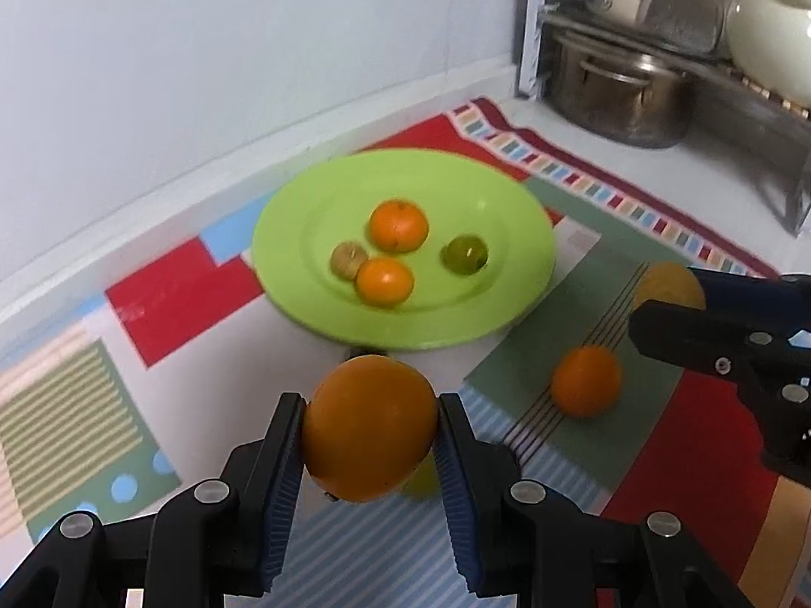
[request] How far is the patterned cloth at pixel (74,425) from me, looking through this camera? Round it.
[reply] about 24cm
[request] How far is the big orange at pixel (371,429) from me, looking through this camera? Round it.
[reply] about 10cm
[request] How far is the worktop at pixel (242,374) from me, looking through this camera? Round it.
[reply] about 27cm
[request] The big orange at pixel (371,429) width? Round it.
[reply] about 3cm
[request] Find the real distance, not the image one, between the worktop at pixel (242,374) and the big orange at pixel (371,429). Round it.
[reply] about 19cm
